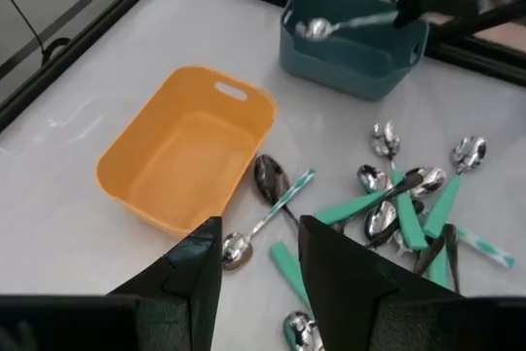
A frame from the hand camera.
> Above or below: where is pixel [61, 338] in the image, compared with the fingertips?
below
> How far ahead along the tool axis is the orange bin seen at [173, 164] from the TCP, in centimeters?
30.9 centimeters
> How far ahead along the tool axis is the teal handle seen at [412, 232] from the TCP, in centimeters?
22.4 centimeters
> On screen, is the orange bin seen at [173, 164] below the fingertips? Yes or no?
no
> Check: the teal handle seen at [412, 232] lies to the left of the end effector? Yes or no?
no
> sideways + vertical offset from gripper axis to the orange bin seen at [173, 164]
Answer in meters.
left 0.083 meters; down 0.072 meters
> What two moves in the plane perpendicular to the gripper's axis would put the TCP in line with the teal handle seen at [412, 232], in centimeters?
right 20.3 centimeters; down 12.8 centimeters
